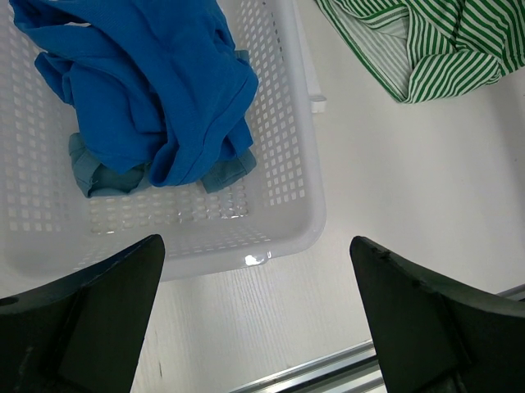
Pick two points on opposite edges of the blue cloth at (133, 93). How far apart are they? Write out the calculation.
Physical span ~ 18.3 cm
Opposite edges: (57, 93), (254, 93)
Apparent span = 254 - 57 = 197 px
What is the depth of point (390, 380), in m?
0.10
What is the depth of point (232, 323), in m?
0.36
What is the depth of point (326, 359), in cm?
37.9
